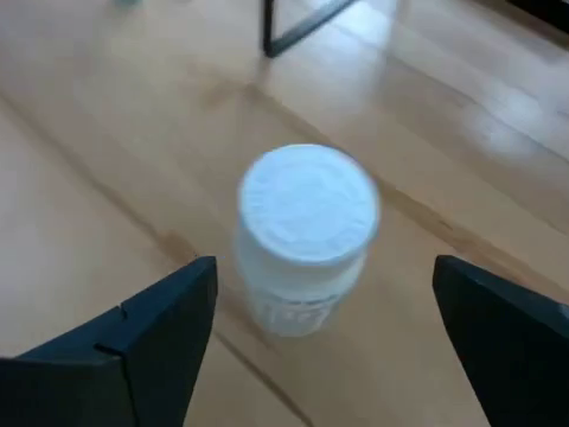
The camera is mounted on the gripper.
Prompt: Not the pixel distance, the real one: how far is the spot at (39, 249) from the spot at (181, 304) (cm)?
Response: 16.6 cm.

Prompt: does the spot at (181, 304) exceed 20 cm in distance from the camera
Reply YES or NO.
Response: NO.

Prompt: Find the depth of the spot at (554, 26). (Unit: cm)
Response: 30.9 cm.

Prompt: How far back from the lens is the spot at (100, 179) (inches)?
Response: 8.9 in.

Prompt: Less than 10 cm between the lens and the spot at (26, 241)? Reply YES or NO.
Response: NO.

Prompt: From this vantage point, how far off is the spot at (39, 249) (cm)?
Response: 20.6 cm.

